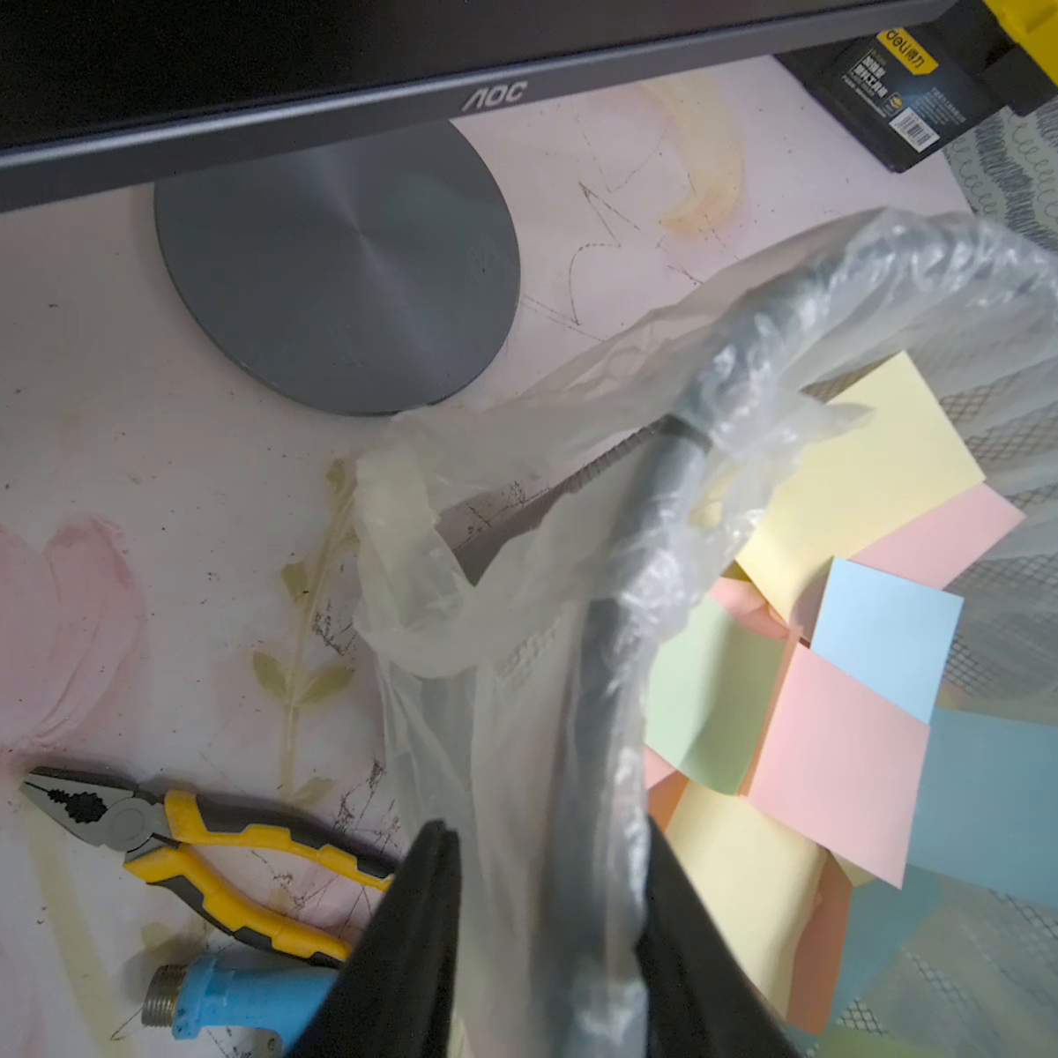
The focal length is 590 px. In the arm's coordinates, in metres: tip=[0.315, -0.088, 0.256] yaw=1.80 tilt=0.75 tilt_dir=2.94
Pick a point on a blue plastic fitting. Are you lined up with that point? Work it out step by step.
Blue plastic fitting: at (242, 992)
Where the gripper would land if lowered straight down: (538, 852)
Error right in the picture ≈ -0.051 m
Error up in the picture ≈ -0.106 m
Picture right, in the arm's axes = (cos(yaw), sin(yaw)) = (cos(1.80), sin(1.80)) = (-0.227, 0.974)
Picture up, in the arm's axes = (-sin(yaw), cos(yaw)) = (-0.974, -0.227)
Move = error right × picture right + error up × picture up = -0.051 × (-0.227, 0.974) + (-0.106) × (-0.974, -0.227) = (0.115, -0.026) m
New position = tip + move = (0.315, -0.088) + (0.115, -0.026) = (0.430, -0.114) m
Length of the move = √(0.115² + (-0.026)²) = 0.118 m
Lined up (within 0.02 m)? 0.118 ≥ 0.02, so no
